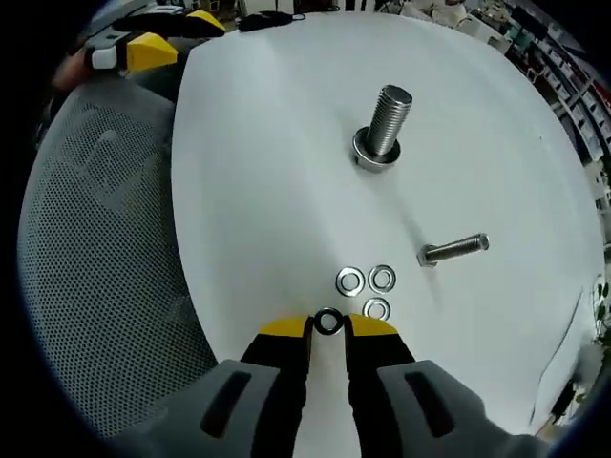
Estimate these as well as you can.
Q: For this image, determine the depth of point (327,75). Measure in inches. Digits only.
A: 7.1
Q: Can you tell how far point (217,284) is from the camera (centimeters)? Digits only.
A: 12.7
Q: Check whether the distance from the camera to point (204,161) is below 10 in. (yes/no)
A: Yes.
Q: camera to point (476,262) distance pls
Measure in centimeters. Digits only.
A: 12.9
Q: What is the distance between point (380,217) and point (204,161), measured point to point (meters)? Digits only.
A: 0.155
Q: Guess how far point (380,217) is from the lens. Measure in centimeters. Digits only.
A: 13.9
